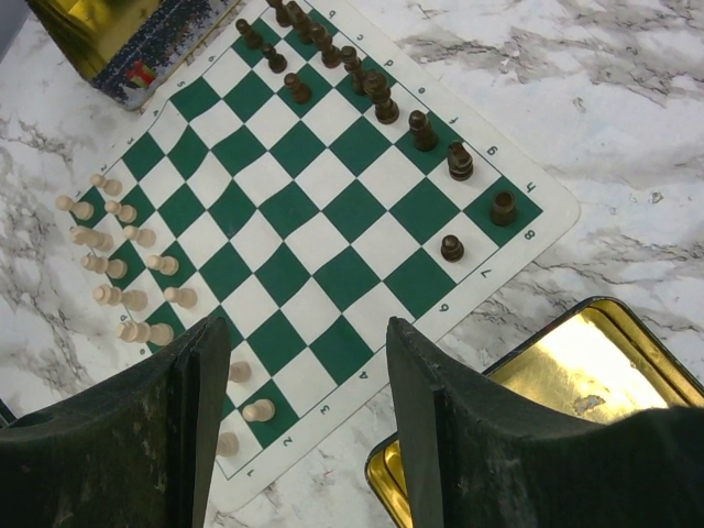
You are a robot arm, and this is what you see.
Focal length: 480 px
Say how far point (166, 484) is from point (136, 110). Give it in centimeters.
It's about 44.1 cm.
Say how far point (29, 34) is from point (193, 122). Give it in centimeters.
It's about 28.5 cm.
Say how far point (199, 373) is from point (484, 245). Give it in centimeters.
It's about 25.8 cm.
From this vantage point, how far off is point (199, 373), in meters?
Roughly 0.108 m.
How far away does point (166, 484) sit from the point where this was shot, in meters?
Depth: 0.088 m.
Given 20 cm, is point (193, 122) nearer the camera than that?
No
